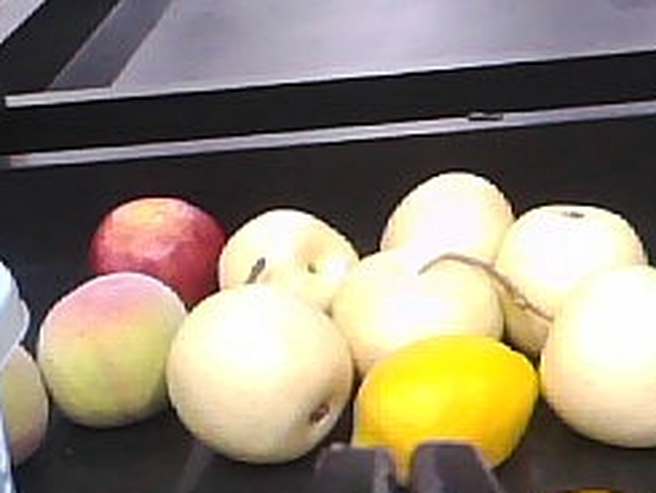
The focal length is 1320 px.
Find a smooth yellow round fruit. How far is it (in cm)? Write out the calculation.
Location: (445, 387)
Edge pixels: (354, 407), (534, 407)
Size in the image = 534 - 354 = 180 px
Real size ≈ 8.1 cm
Depth = focal length · real size / size in the image = 1320 · 8.1 / 180 = 59.4 cm
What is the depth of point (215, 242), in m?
0.754
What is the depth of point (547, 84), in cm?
91.2
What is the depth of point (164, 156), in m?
0.828
